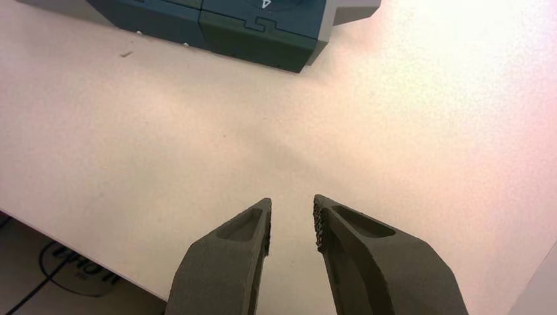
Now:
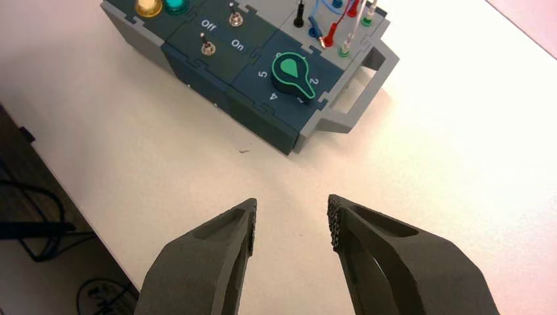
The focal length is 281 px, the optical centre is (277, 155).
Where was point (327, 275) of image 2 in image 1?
[264, 167]
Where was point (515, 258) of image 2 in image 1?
[466, 93]
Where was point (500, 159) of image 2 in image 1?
out of view
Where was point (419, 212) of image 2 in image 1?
[356, 70]
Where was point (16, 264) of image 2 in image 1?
out of view
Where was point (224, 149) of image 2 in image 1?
[98, 55]
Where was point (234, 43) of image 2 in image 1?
out of view
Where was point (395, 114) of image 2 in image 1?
out of view
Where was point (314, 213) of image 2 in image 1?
[234, 104]
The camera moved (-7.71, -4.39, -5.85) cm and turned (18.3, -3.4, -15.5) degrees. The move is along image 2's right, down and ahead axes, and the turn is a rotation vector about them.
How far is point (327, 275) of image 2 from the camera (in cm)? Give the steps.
Match in image 1: (264, 167)
Lens distortion: small
Without the rotation = (264, 167) rotated by (-18.3, 3.4, 15.5) degrees = (265, 258)
Shift in x = 265 − 327 = -62 px
Pixels from centre = 265 − 277 = -12 px
Depth = (focal length × move right − pixels from centre × move ahead) / shift = (281 × (-7.71) − (-12) × (-5.85)) / (-62) = (-2166.51 − 70.2) / (-62) = -2236.71 / (-62) = 36.1 cm
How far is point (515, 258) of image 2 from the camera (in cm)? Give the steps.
Match in image 1: (466, 93)
Lens distortion: small
Without the rotation = (466, 93) rotated by (-18.3, 3.4, 15.5) degrees = (491, 240)
Shift in x = 491 − 515 = -24 px
Pixels from centre = 491 − 277 = 214 px
Depth = (focal length × move right − pixels from centre × move ahead) / shift = (281 × (-7.71) − 214 × (-5.85)) / (-24) = (-2166.51 − (-1251.9)) / (-24) = -914.61 / (-24) = 38.1 cm
